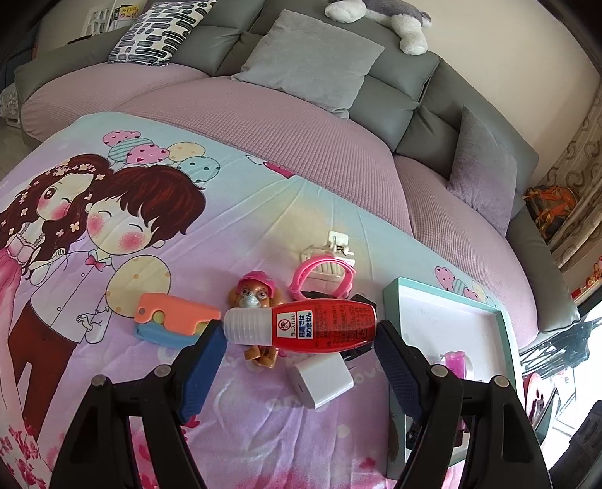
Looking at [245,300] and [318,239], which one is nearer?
[245,300]

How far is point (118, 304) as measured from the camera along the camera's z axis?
0.156m

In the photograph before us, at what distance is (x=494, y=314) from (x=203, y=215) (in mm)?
505

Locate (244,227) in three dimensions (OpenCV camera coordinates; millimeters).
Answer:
(-62, -20, 257)

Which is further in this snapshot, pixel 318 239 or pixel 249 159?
pixel 249 159

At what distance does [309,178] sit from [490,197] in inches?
30.08

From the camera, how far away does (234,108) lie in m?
0.462

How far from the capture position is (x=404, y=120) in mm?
784

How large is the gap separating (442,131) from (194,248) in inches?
38.12

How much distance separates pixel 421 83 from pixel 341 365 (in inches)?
42.89

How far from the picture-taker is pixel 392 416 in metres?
0.173

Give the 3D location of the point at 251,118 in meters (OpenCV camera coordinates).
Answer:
(-0.104, -0.269, 0.449)

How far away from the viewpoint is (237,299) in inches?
7.49

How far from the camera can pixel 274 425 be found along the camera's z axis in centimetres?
14.8

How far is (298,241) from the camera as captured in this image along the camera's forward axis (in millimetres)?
275

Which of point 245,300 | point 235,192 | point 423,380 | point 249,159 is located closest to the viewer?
point 423,380

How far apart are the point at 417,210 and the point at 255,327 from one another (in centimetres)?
54.8

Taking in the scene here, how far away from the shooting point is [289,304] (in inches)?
4.41

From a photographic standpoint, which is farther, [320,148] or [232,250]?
[320,148]

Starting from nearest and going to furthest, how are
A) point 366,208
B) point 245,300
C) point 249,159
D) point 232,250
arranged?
point 245,300, point 232,250, point 249,159, point 366,208

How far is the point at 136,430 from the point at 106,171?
0.955ft

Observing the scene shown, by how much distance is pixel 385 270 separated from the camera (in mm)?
303

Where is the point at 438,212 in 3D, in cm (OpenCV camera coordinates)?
(35.6, -9.0, 53.9)
